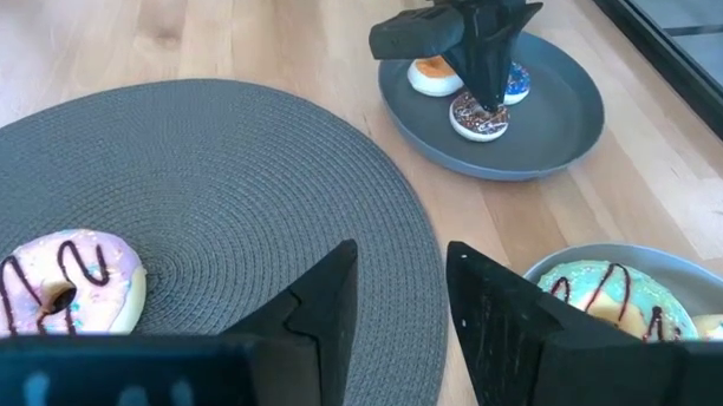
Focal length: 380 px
- how far pixel (627, 52) from the grey plate seen at (546, 125)
Answer in centimeters.
- 17 centimetres
- Along the viewing direction, how far away is the grey plate seen at (546, 125) in centimeters?
- 33 centimetres
- So how far away from us is pixel (627, 52) in this picture in centimeters?
- 40 centimetres
- Tell me the distance from the viewpoint to pixel (105, 262). Answer in centimeters.
- 21 centimetres
- How far from the camera would you say pixel (314, 326) is in centimeters?
- 6 centimetres
- Find the real distance, not the image one, between pixel (298, 125) and pixel (105, 262). Answer in centimeters.
- 17 centimetres
